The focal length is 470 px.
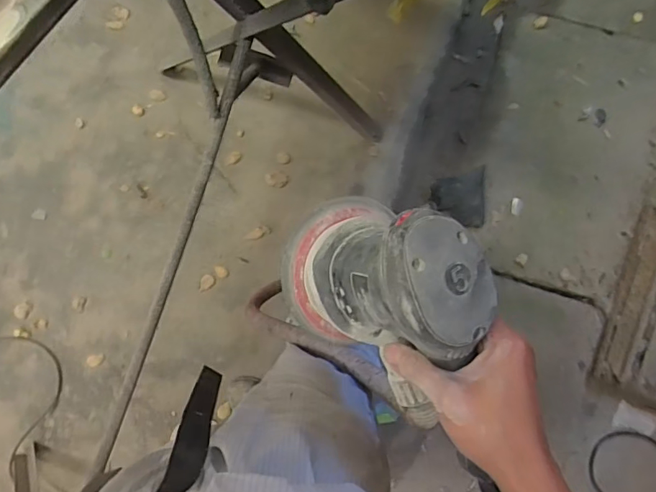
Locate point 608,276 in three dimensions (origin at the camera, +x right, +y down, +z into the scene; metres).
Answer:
(0.823, 0.090, 1.379)

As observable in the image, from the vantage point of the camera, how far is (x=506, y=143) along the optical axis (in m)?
1.455

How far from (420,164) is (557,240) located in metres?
0.462

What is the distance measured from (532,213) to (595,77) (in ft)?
1.633

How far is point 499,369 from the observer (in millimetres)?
329

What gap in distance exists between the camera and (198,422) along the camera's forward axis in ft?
1.577

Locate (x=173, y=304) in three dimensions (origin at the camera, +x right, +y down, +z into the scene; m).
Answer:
(-0.421, 0.160, 1.283)

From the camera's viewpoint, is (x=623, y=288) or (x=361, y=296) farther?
(x=623, y=288)

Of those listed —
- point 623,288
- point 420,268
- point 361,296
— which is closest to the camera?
point 420,268

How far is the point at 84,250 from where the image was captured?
4.165 ft

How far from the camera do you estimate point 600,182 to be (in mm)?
1394

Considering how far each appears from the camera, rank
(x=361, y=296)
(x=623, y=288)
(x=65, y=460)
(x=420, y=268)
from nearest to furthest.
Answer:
(x=420, y=268) → (x=361, y=296) → (x=65, y=460) → (x=623, y=288)

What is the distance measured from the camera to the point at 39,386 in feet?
4.093

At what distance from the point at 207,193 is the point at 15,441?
0.817 meters

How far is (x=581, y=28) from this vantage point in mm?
1477

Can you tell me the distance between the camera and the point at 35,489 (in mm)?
1105

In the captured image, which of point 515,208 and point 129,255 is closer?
point 129,255

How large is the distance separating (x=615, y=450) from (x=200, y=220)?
4.411 ft

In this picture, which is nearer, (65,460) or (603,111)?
(65,460)

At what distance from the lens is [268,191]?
132.1 cm

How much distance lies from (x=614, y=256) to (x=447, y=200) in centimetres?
52.5

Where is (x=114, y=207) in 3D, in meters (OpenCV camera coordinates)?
(-0.583, -0.106, 1.285)

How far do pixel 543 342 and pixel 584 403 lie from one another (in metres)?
0.208
